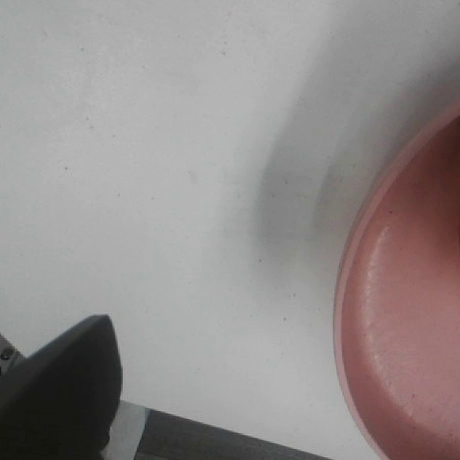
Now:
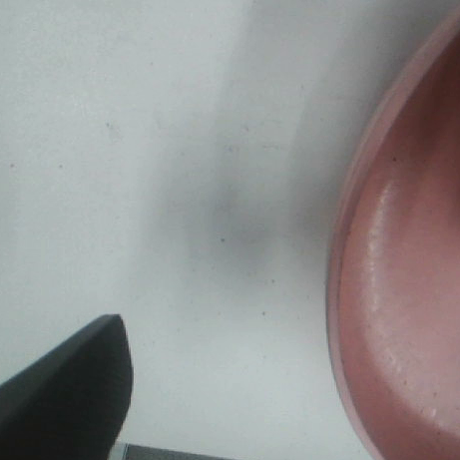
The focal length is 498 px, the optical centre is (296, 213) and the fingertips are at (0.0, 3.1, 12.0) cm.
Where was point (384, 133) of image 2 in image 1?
[384, 193]
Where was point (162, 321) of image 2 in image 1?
[209, 317]
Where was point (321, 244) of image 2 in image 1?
[333, 269]
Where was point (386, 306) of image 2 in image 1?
[378, 321]
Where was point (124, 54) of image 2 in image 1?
[207, 125]
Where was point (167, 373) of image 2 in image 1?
[206, 358]
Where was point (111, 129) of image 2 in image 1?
[191, 175]
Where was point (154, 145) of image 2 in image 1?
[220, 188]
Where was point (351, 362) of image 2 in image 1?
[349, 361]
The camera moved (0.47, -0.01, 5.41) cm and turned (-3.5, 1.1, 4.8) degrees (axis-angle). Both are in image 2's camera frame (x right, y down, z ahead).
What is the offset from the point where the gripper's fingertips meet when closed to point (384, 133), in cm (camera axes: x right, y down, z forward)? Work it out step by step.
Match in image 1: (384, 193)
Lens distortion: small
With the camera's turn undone = (384, 193) rotated by (3.5, -1.1, -4.8) degrees = (371, 156)
Disparity in y = 156 - 133 = 23 px
Pixels from centre = 156 - 213 = -57 px
Depth = (focal length * move down - pixels from centre * move ahead) / disparity = (498 * (-0.01) - (-57) * 5.41) / 23 = (-4.98 - (-308.37)) / 23 = 303.39 / 23 = 13.2 cm
Right of the camera = (x - centre x) * depth / focal length = (384 - 296) * 13.2 / 498 = 2.3 cm
Down from the camera = (y - centre y) * depth / focal length = (133 - 213) * 13.2 / 498 = -2.1 cm
From the fingertips = (right, down, depth) - fingertips = (2.3, -2.1, 13.2) - (0.0, 3.1, 12.0) = (2.3, -5.2, 1.2) cm
Between the fingers? no
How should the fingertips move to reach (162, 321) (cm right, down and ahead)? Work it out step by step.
Match in image 1: (209, 317)
Lens distortion: small
With the camera's turn undone = (209, 317) rotated by (3.5, -1.1, -4.8) degrees = (208, 293)
Disparity in x = 208 - 162 = 46 px
Pixels from centre = 208 - 296 = -88 px
Depth = (focal length * move right - pixels from centre * move ahead) / disparity = (498 * 0.47 - (-88) * 5.41) / 46 = (234.06 - (-476.08)) / 46 = 710.14 / 46 = 15.4 cm
Right of the camera = (x - centre x) * depth / focal length = (162 - 296) * 15.4 / 498 = -4.1 cm
Down from the camera = (y - centre y) * depth / focal length = (321 - 213) * 15.4 / 498 = 3.3 cm
From the fingertips = (right, down, depth) - fingertips = (-4.1, 3.3, 15.4) - (0.0, 3.1, 12.0) = (-4.1, 0.2, 3.4) cm
Between the fingers? no
